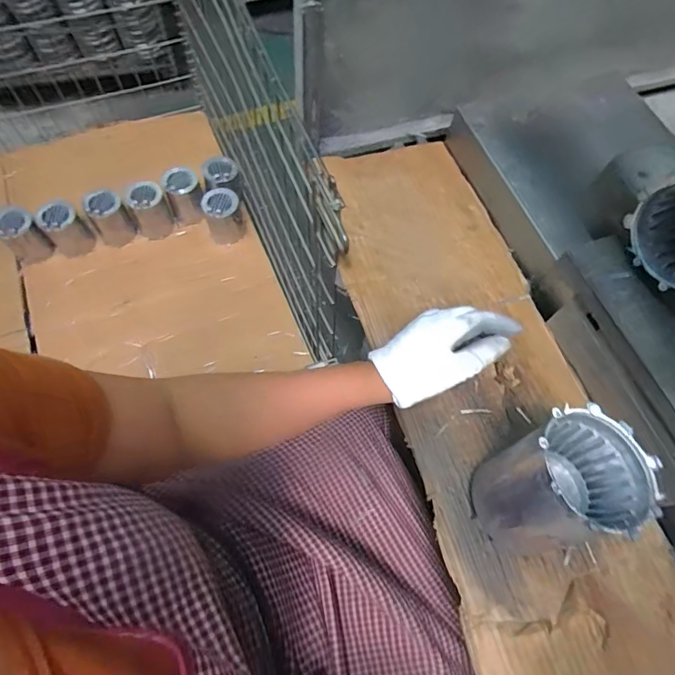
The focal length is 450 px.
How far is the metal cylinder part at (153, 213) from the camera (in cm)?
114.4
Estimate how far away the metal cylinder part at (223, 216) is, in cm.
113.7
